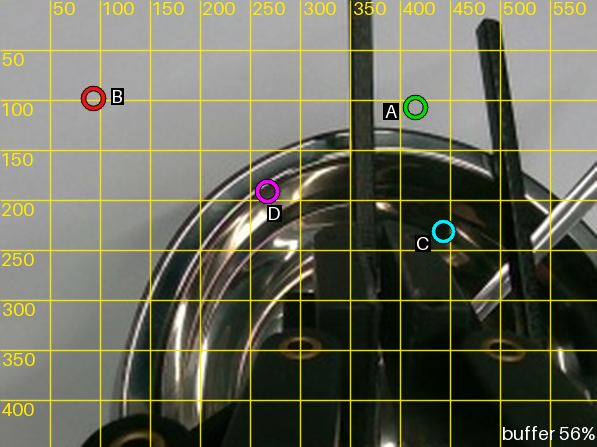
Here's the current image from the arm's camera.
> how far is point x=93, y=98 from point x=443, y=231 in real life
13.0 centimeters
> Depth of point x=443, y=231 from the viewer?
15.9 centimeters
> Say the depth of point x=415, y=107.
21.6 centimeters
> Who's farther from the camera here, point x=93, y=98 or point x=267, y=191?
point x=93, y=98
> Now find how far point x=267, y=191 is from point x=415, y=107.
11.1 centimeters
